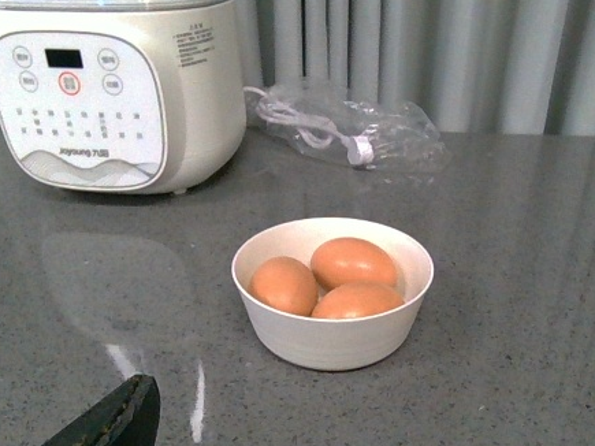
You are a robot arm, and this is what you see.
To line up with the cream Joyoung appliance, the gripper must shift left.
Measured sideways from the fingers, the position of the white bowl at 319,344 is 1.2 centimetres left.
Right now, the uppermost egg at 344,260 is 24.9 centimetres from the gripper tips.
The remaining forward travel before the fingers are even with the white bowl is 15.6 centimetres.
